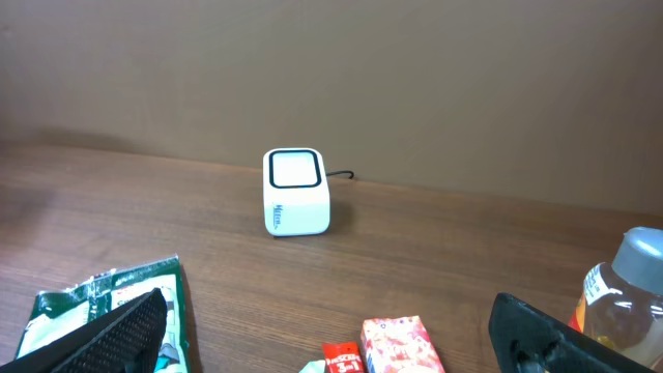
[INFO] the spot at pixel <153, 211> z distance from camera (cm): 52
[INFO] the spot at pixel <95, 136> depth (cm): 76
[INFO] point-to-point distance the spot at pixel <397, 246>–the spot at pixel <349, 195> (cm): 16
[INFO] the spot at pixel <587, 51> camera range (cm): 48
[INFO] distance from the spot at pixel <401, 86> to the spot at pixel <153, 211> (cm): 44
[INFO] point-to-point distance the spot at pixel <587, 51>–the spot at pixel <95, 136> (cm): 95
